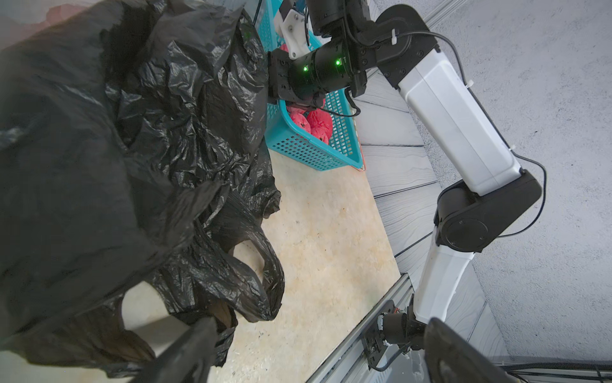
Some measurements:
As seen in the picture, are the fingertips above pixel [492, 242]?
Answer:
No.
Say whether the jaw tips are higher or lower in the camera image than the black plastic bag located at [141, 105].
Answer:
In the camera image, the jaw tips appear lower than the black plastic bag located at [141, 105].
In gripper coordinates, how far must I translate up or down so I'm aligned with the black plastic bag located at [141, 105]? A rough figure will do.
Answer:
You'd move 7 centimetres up.
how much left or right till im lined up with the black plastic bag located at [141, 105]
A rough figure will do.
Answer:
Best guess: 16 centimetres to the left.
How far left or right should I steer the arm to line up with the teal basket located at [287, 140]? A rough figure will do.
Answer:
4 centimetres to the left.
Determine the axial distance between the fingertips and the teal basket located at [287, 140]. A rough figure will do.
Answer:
Roughly 34 centimetres.
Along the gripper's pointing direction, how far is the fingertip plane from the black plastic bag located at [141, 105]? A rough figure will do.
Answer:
Close to 16 centimetres.
